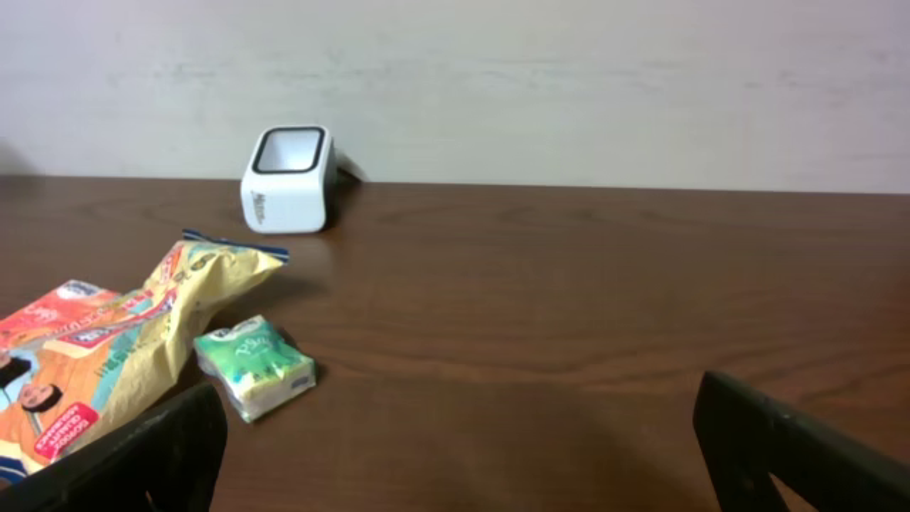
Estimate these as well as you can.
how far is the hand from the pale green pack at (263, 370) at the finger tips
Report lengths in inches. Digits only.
9.1

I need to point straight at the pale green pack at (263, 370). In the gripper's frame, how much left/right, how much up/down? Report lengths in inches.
4.7 left, 4.6 down

